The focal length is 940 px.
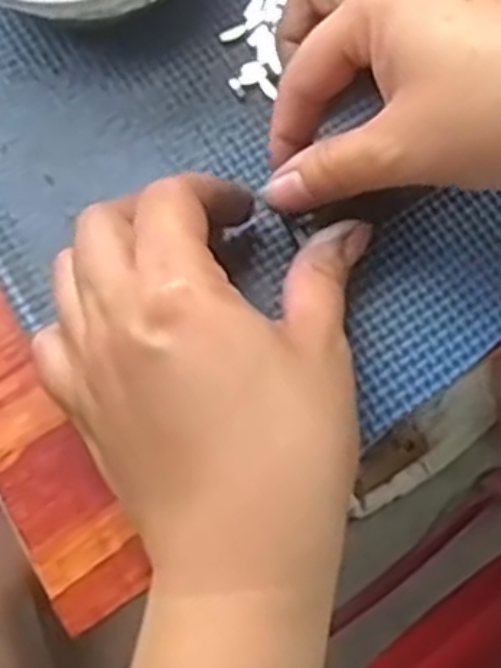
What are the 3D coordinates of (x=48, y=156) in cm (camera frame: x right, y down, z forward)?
(-7.3, -6.4, 34.4)

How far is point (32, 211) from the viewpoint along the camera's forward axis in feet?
1.111

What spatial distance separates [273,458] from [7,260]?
0.447 ft

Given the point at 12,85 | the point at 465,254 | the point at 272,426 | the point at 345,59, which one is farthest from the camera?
the point at 12,85

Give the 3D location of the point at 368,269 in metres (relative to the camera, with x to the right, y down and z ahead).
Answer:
(0.040, -0.022, 0.317)

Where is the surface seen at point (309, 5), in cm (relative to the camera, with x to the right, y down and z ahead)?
(2.0, -11.3, 31.5)

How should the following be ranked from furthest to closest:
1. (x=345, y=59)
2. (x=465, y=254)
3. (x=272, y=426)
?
(x=465, y=254) > (x=345, y=59) > (x=272, y=426)

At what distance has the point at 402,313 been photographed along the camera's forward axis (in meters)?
0.316

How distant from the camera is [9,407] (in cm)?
33.2

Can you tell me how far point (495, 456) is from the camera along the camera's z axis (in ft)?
3.509

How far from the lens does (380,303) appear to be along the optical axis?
1.037 ft

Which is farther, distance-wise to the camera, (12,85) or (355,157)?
(12,85)

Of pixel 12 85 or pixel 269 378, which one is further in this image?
pixel 12 85

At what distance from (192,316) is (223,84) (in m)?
0.124

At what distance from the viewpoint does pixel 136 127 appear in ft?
1.124

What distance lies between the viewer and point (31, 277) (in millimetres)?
332

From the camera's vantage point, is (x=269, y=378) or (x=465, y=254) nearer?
(x=269, y=378)

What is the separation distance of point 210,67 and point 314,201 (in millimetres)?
77

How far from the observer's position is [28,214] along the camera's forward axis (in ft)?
1.111

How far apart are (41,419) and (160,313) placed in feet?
0.302

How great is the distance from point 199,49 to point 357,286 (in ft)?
0.360

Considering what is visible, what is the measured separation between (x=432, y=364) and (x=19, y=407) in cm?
14.0

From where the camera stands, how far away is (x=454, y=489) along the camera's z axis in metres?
1.067
